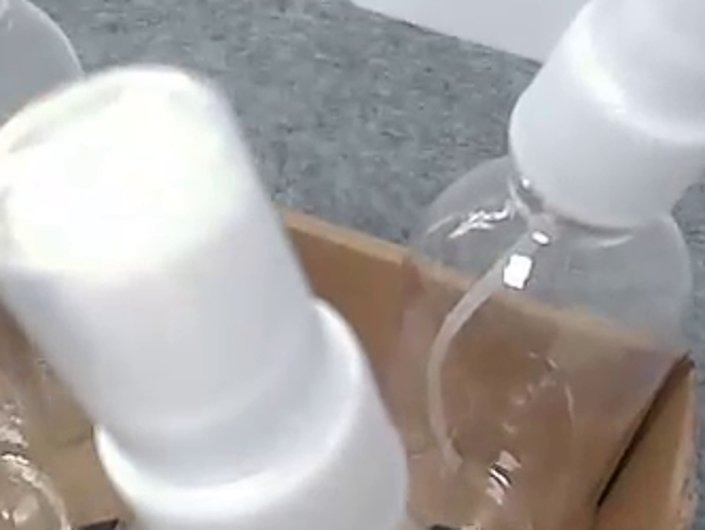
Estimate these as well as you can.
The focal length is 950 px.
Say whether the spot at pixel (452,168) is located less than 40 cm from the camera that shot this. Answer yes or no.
yes
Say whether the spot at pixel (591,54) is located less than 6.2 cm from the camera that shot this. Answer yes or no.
no
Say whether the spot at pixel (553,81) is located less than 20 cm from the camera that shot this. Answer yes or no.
yes
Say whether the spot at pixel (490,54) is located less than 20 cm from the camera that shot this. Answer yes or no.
no
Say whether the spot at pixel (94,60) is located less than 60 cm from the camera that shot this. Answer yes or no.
yes
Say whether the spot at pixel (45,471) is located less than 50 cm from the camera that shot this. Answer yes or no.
yes
